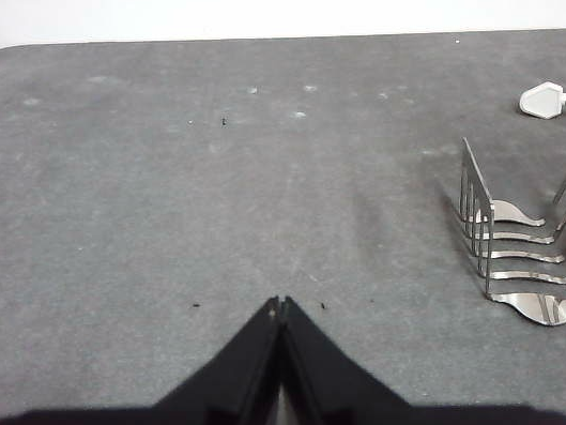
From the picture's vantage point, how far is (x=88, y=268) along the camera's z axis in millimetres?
308

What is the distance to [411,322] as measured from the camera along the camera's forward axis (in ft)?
0.872

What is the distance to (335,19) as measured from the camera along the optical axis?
27.92 inches

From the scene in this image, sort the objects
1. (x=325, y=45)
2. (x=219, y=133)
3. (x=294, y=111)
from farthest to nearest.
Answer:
(x=325, y=45)
(x=294, y=111)
(x=219, y=133)

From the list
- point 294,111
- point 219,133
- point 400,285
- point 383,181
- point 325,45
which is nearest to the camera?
point 400,285

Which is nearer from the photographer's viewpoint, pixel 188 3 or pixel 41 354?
pixel 41 354

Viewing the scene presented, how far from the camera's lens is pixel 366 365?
0.244m

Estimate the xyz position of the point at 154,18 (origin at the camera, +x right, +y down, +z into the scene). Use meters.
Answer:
(-0.184, -0.278, 0.700)

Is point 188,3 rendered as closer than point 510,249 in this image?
No

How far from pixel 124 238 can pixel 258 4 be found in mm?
483

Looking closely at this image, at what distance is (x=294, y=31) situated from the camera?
0.717 meters

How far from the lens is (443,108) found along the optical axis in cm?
50.1

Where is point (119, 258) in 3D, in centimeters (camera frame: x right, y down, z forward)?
(-10.6, 3.0, 31.5)

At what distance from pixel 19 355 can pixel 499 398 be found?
23.9 cm

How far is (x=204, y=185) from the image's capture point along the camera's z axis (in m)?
0.387

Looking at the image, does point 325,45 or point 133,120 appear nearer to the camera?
point 133,120

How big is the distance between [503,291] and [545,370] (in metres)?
0.054

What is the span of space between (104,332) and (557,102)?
451 mm

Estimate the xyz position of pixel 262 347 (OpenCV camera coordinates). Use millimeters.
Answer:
(-4, 28, 99)

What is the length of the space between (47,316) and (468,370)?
227mm

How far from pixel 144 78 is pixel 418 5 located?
40.2 centimetres

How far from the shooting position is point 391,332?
0.854 ft

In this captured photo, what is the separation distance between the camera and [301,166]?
0.410m
